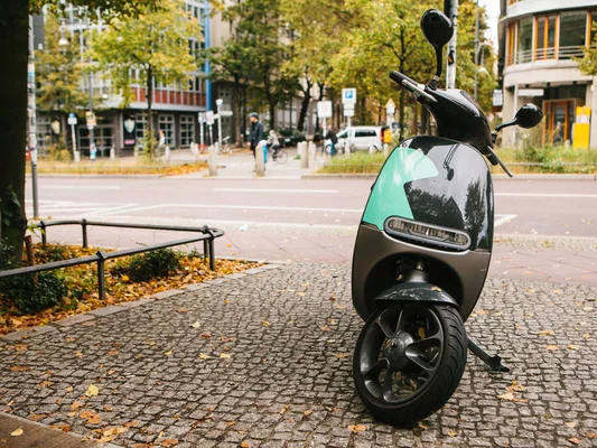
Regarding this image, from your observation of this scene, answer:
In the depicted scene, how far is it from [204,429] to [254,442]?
30 cm

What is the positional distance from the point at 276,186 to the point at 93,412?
16427 millimetres

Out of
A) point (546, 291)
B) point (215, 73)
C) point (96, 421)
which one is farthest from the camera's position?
point (215, 73)

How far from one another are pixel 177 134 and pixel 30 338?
5498 centimetres

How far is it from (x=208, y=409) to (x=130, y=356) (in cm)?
107

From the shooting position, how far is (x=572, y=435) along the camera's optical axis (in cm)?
314

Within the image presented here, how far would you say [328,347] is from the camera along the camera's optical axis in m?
4.58

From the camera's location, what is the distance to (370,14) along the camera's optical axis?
24978 millimetres

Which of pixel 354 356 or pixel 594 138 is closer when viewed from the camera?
pixel 354 356

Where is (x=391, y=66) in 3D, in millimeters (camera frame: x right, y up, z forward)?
(3752, 6351, 27773)

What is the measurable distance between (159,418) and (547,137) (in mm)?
21930

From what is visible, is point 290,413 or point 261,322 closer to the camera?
point 290,413

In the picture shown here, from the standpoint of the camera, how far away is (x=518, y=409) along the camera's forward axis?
3.45 m

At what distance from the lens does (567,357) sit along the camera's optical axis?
167 inches

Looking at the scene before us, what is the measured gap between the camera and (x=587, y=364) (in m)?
4.13

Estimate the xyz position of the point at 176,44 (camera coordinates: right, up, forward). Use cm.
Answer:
(-564, 830, 3193)

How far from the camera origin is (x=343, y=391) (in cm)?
375

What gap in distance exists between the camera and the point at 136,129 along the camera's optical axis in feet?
181

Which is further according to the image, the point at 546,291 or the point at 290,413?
the point at 546,291

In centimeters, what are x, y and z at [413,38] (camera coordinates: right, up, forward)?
(416, 668, 2478)

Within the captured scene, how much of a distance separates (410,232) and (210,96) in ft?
187

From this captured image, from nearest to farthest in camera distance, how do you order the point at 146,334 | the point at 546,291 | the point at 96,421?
the point at 96,421 → the point at 146,334 → the point at 546,291

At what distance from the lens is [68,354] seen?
14.6ft
